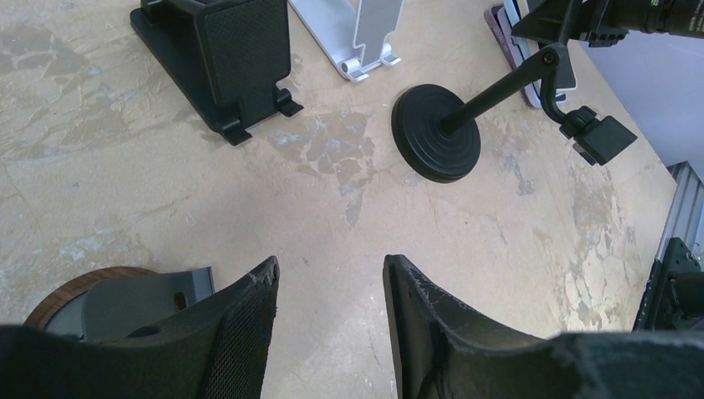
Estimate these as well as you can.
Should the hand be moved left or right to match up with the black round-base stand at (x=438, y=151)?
Right
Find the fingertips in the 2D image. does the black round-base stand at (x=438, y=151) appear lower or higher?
Higher
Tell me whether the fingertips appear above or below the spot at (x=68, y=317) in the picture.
Above
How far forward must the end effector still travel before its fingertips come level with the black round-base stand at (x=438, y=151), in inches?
8.1 in
